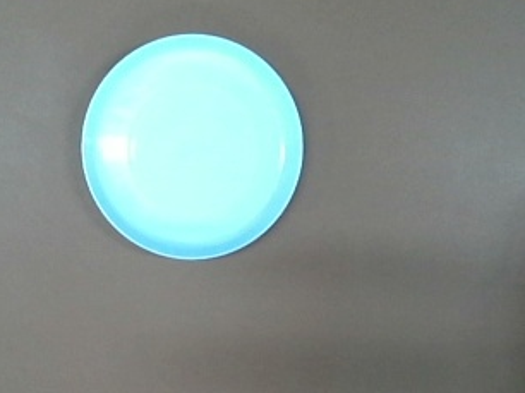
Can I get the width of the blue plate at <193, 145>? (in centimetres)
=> 18.8 cm
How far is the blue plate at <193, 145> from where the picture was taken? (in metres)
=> 0.567 m
